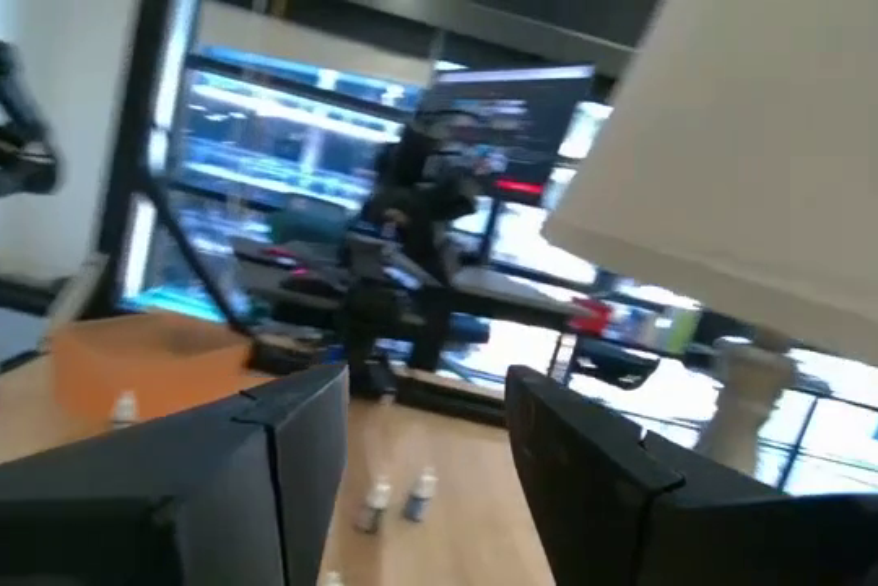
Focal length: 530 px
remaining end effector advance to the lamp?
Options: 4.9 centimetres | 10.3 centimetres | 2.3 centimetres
10.3 centimetres
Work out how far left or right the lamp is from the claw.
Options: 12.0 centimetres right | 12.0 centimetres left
12.0 centimetres right
